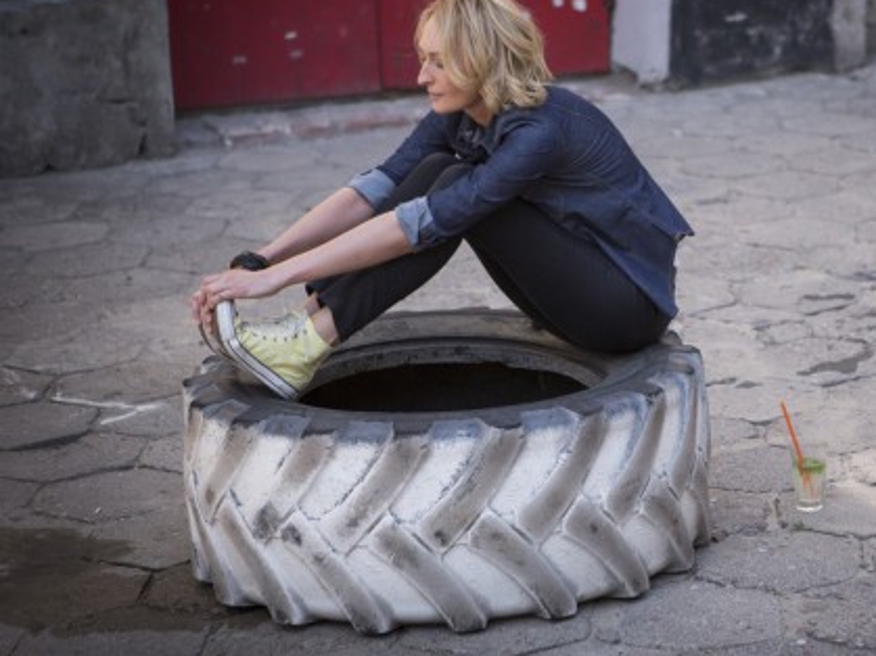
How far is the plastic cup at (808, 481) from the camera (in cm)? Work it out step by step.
Edge pixels: (810, 457), (810, 512)
Actual span ≈ 12.5 cm
Apparent span = 512 − 457 = 55 px
Focal length ≈ 1750 px
Depth = focal length × actual span / apparent span = 1750 × 12.5 / 55 = 397.7 cm
